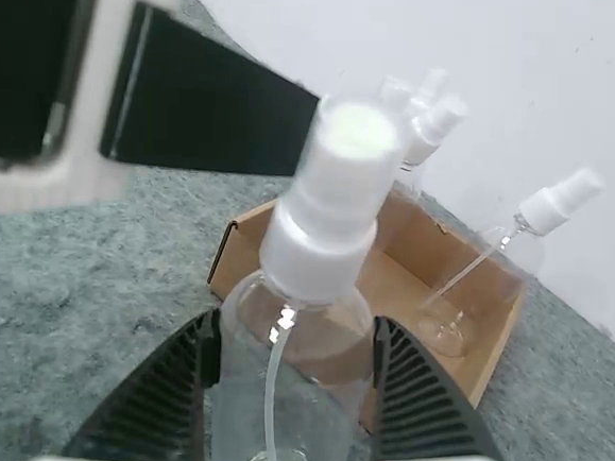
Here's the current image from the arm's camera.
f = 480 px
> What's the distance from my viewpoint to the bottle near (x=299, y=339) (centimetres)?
11.5 cm
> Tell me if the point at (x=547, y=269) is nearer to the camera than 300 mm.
nope
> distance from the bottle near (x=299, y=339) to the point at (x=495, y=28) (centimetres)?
42.7 cm
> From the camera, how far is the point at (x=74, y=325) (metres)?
0.238 m
